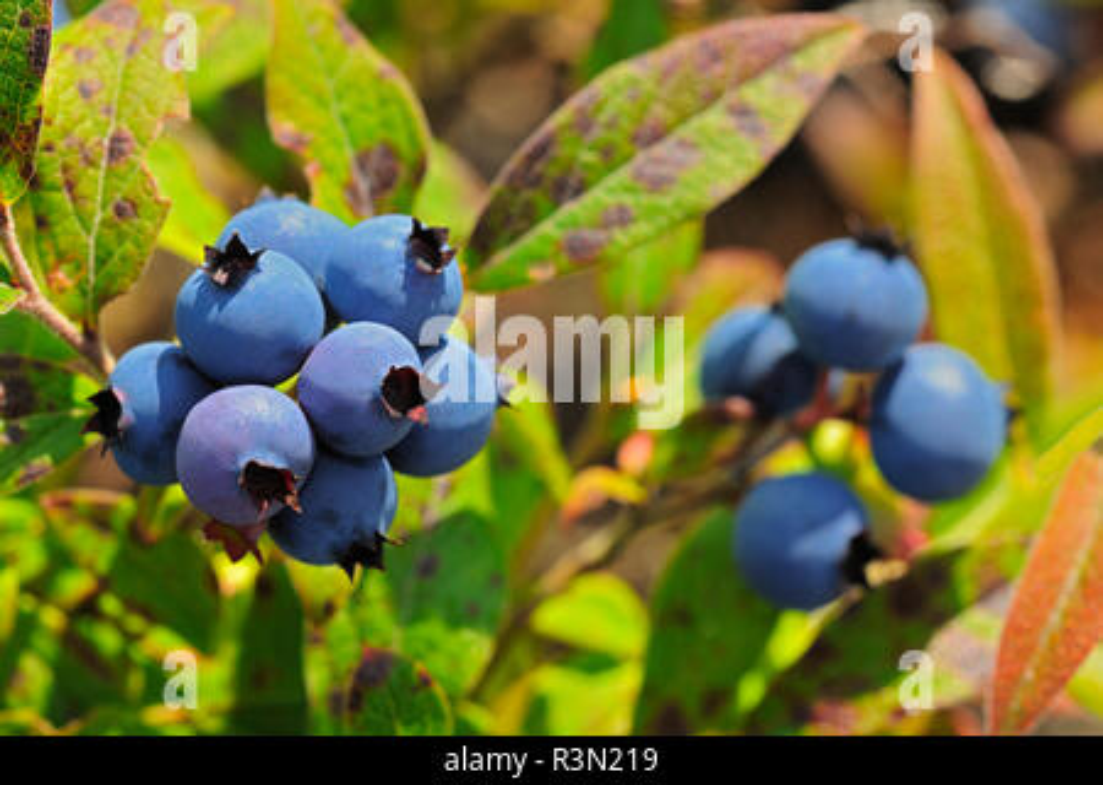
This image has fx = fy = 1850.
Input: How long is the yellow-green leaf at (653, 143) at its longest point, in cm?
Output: 2.8 centimetres.
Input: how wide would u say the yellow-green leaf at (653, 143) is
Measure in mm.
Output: 10 millimetres.
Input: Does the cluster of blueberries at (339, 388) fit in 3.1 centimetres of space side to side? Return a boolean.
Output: True
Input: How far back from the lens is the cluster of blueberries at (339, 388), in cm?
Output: 9.2 centimetres.
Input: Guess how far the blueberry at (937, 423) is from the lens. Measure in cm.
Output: 11.7 centimetres.
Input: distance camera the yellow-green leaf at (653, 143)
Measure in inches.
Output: 4.5 inches.
